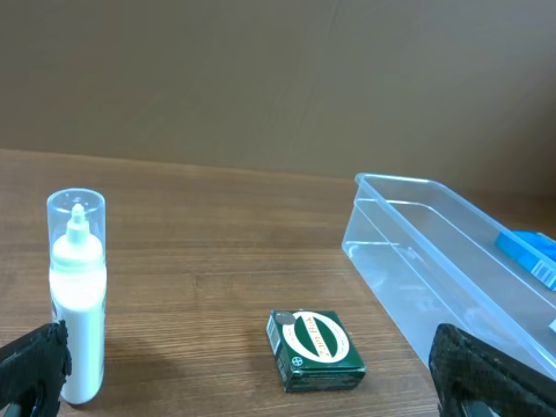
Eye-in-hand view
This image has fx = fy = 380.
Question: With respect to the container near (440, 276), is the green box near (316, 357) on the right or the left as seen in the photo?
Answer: Left.

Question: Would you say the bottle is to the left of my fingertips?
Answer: Yes.

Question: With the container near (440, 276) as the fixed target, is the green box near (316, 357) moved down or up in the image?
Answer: Up.

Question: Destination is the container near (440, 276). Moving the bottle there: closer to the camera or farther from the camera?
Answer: Farther.

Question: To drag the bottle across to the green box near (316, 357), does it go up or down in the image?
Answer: Down.

